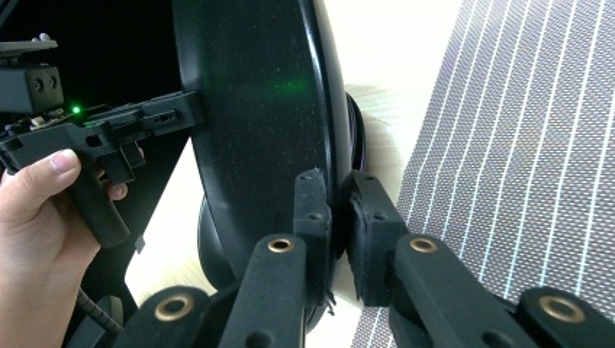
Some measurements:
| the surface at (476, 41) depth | 22.7cm |
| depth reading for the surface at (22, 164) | 19.9cm |
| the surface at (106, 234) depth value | 25.6cm |
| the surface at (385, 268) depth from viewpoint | 7.8cm |
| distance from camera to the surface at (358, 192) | 8.9cm |
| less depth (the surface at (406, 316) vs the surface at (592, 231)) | the surface at (406, 316) |
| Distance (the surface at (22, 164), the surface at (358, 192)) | 22.5cm |
